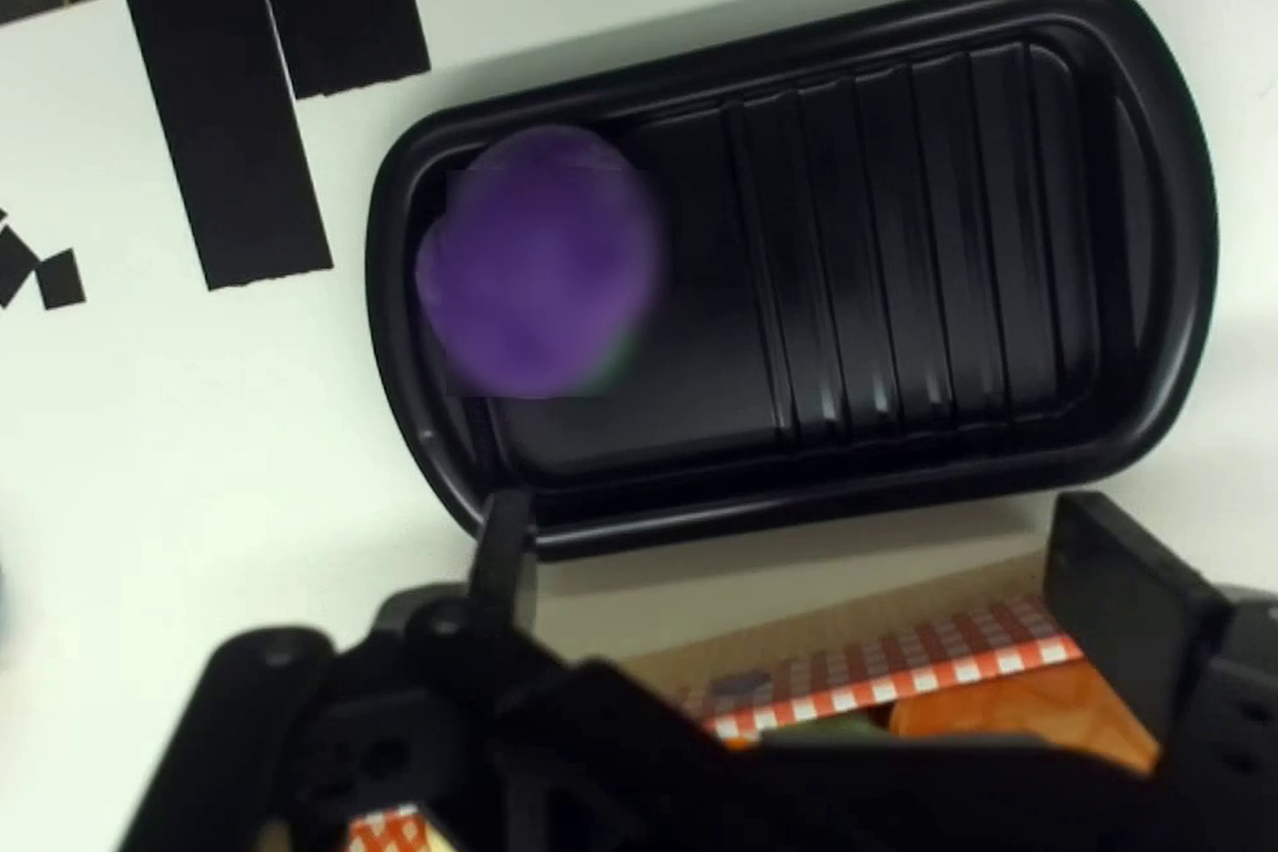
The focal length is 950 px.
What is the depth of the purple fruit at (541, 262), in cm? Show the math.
Actual size ≈ 7.4 cm
Opposite edges: (481, 153), (603, 375)
Size in pixels = √((603 - 481)² + (375 - 153)²) = 253 px
Depth = focal length × actual size / size in pixels = 950 × 7.4 / 253 = 27.8 cm
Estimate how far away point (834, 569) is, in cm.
34.4
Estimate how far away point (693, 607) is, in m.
0.355
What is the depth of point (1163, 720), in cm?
12.6
